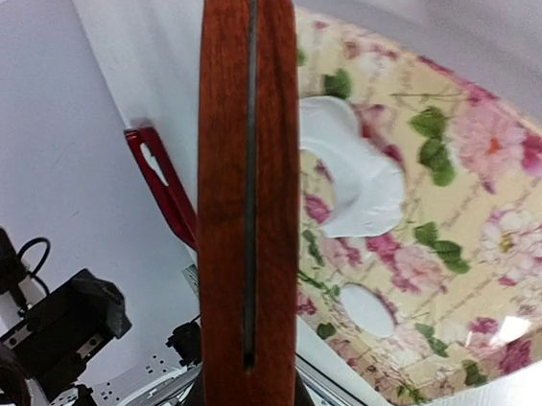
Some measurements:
[request] How far is it from pixel (328,195) over to the wooden handle at (247,214) in mm? Roughly is fine. Return JSON.
[reply] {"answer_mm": 160}
[request] Measure the straight-line distance from pixel (147,129) to pixel (147,136). (Unit: mm) Roughly is fine. Return JSON.
[reply] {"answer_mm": 11}
[request] Tell me which of the wooden handle at (247,214) and pixel (147,129) is more distant from the lens. Return JSON.
[reply] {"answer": "pixel (147,129)"}
[request] Estimate the distance from the camera to pixel (456,276). (Unit: mm) Roughly is fine. Return JSON.
[reply] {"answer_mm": 155}
